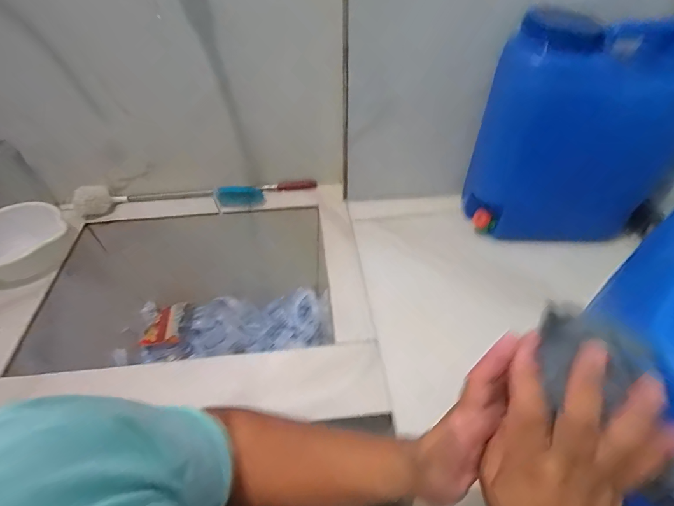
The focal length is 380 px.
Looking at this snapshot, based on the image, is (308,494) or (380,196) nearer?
(308,494)

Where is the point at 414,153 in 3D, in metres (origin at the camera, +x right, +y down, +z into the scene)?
(0.187, -0.243, 0.913)

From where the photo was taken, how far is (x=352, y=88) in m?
0.78

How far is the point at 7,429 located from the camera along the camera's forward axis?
0.20 metres

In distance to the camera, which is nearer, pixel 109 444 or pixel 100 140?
pixel 109 444

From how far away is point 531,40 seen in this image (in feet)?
2.06

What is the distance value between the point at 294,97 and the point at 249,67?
6.99 inches

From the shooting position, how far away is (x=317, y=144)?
108.1cm

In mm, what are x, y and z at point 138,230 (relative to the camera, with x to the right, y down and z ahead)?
(-504, -58, 939)

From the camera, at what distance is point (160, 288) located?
1.06 metres

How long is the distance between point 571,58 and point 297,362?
68.2 centimetres

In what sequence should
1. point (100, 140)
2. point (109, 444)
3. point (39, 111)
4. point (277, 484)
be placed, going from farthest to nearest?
point (100, 140), point (39, 111), point (277, 484), point (109, 444)

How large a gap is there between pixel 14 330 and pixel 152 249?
12.73 inches

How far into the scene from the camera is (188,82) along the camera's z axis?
91.3cm

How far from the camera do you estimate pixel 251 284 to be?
3.871 ft

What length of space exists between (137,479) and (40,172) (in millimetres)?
992

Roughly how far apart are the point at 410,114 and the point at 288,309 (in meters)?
0.65

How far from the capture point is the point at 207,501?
0.31 metres

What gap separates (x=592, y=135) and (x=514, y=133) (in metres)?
0.13

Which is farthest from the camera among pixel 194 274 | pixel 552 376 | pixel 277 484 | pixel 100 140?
pixel 194 274

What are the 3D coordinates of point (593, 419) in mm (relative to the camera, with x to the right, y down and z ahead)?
(169, 110, 253)

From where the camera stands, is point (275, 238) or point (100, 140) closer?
point (100, 140)

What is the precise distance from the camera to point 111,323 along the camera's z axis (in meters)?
1.00
